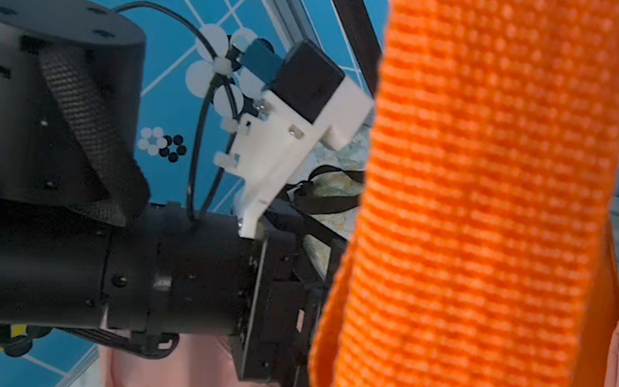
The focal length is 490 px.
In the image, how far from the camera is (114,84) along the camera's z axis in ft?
0.668

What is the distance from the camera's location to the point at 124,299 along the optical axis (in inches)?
9.10

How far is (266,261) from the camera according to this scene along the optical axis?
22.8cm

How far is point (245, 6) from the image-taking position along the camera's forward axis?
74.6cm

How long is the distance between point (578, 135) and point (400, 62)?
0.021 m

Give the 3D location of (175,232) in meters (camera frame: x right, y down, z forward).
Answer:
(-0.057, 0.018, 0.239)

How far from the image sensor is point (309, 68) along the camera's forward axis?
0.249m

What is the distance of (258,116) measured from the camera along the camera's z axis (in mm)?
264

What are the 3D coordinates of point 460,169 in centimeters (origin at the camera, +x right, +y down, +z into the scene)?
(1.7, -0.3, 5.3)

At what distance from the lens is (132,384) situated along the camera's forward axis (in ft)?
1.586

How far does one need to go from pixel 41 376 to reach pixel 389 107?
0.774 m

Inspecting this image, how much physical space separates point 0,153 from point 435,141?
18.5 cm

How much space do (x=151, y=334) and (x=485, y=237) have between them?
219 mm

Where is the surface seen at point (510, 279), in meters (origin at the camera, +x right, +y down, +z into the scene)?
(0.023, 0.009, 0.051)

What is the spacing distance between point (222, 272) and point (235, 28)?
0.567 m

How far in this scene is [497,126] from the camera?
5.1 cm

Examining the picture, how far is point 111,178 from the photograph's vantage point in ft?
0.689

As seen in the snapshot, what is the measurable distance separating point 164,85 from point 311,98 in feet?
1.650
